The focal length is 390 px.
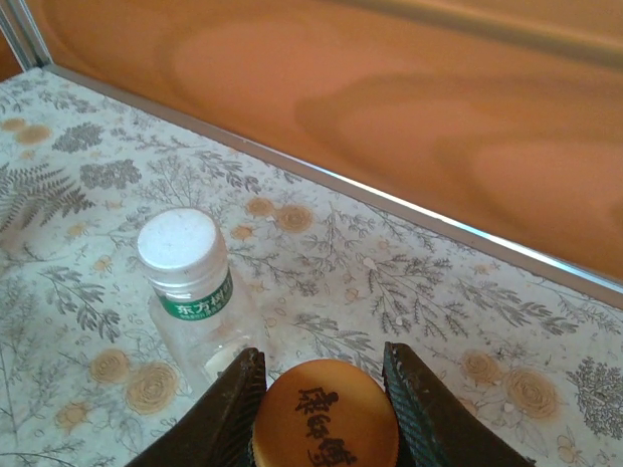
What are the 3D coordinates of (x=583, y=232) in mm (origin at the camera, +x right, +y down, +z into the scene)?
(266, -1, 377)

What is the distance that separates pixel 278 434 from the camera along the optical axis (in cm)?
7.6

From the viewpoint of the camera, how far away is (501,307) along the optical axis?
34.8cm

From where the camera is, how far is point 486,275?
37.1cm

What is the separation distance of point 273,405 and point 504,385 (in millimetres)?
285

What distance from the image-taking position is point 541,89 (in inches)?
12.50

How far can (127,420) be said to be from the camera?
0.914ft

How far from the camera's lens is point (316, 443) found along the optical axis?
7.5cm

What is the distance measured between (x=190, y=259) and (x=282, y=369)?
16.5 cm

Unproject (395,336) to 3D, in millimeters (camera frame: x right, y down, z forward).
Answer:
(70, 87, 327)

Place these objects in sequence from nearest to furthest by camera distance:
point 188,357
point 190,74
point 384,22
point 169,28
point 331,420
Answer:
point 331,420 < point 188,357 < point 384,22 < point 169,28 < point 190,74

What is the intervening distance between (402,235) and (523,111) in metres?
0.155

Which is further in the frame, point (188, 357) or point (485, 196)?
point (485, 196)

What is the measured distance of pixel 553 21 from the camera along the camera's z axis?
0.285 metres

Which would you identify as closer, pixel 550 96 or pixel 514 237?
pixel 550 96

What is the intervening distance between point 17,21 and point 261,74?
444 millimetres

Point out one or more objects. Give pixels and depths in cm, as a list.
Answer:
- orange cap (327, 437): 7.6 cm

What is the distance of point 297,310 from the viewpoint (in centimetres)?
34.0
